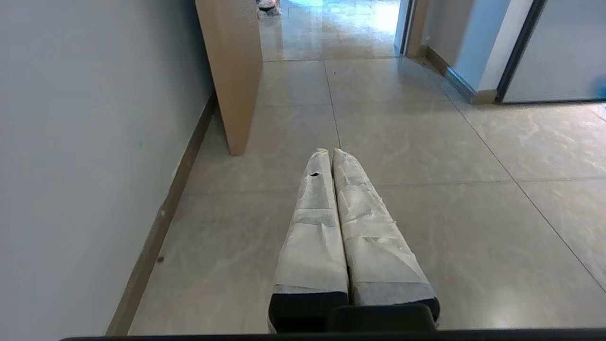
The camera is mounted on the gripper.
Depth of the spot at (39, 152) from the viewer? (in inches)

The spot at (39, 152) sits about 20.4 in away.

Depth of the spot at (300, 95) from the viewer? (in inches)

The spot at (300, 95) sits about 64.4 in away.

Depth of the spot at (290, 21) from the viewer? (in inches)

The spot at (290, 21) sits about 107.9 in away.

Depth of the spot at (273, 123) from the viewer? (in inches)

The spot at (273, 123) sits about 56.2 in away.

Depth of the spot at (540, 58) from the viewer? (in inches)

The spot at (540, 58) sits about 52.9 in away.

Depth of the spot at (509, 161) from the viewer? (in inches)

The spot at (509, 161) sits about 46.5 in away.

